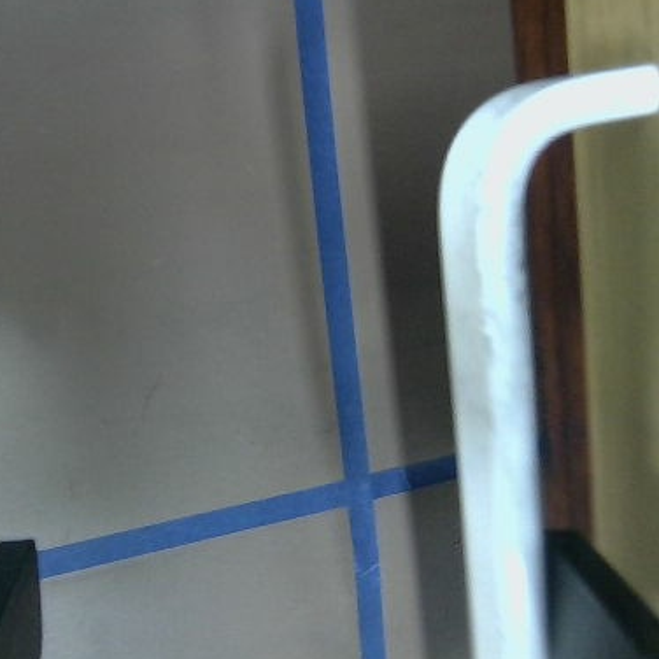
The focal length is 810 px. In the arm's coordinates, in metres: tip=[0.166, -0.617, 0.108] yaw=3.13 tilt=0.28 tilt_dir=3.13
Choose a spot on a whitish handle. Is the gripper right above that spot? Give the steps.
Whitish handle: at (495, 365)
Spot straight below the gripper: (162, 401)
Offset right in the picture ≈ 0.027 m
Offset up in the picture ≈ 0.042 m
Picture right, in the arm's axes = (cos(yaw), sin(yaw)) = (cos(3.13), sin(3.13)) = (-1.000, 0.012)
Picture up, in the arm's axes = (-sin(yaw), cos(yaw)) = (-0.012, -1.000)
Move = offset right × picture right + offset up × picture up = 0.027 × (-1.000, 0.012) + 0.042 × (-0.012, -1.000) = (-0.028, -0.042) m
New position = tip + move = (0.166, -0.617) + (-0.028, -0.042) = (0.138, -0.659) m
Distance to move = √((-0.028)² + (-0.042)²) = 0.050 m
Lined up (within 0.02 m)? 0.050 ≥ 0.02, so no
